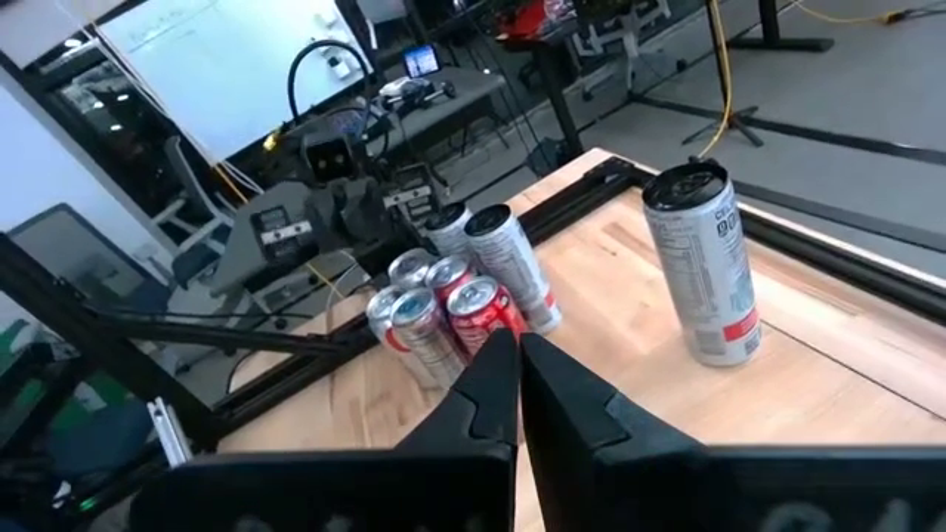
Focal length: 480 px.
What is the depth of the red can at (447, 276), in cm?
55.5
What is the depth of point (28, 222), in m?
2.607
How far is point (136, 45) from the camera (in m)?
2.576
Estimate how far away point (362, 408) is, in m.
0.609
